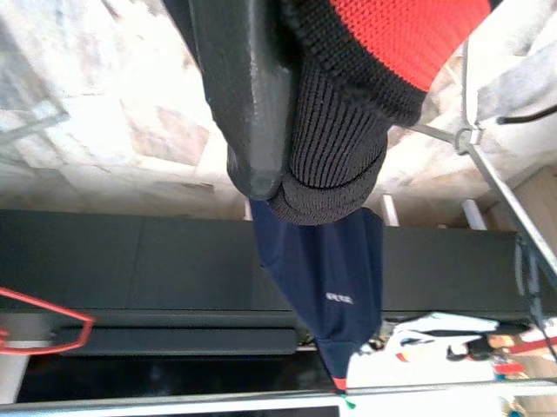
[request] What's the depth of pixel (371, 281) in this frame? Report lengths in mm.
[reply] approx. 621 millimetres
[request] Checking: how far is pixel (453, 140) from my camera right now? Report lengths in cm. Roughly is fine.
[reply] approx. 82 centimetres
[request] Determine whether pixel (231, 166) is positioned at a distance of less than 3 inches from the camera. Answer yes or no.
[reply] no
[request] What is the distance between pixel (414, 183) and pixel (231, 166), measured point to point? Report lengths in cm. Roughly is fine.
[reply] approx. 148 centimetres
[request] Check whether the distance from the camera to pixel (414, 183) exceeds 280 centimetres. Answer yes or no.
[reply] no
